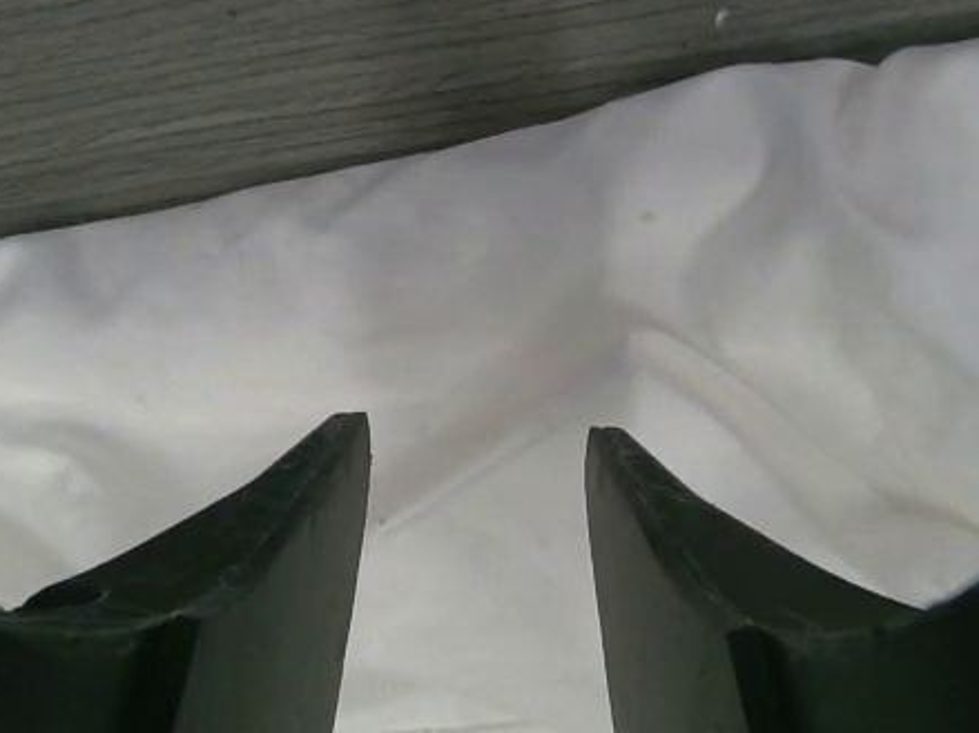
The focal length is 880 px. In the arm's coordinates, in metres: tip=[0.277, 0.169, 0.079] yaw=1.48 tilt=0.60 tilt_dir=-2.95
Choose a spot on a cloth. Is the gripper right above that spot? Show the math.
Cloth: at (884, 301)
Where the gripper would land: (515, 361)
Gap right in the image ≈ 0.069 m
Gap up in the image ≈ 0.021 m
Image right, in the arm's axes = (cos(yaw), sin(yaw)) = (cos(1.48), sin(1.48)) = (0.091, 0.996)
Image up, in the arm's axes = (-sin(yaw), cos(yaw)) = (-0.996, 0.091)
Move = gap right · image right + gap up · image up = 0.069 · (0.091, 0.996) + 0.021 · (-0.996, 0.091) = (-0.015, 0.071) m
Target = tip + move = (0.277, 0.169) + (-0.015, 0.071) = (0.262, 0.240) m
Length of the move = √((-0.015)² + 0.071²) = 0.073 m
Lined up (within 0.02 m)? 0.073 ≥ 0.02, so no
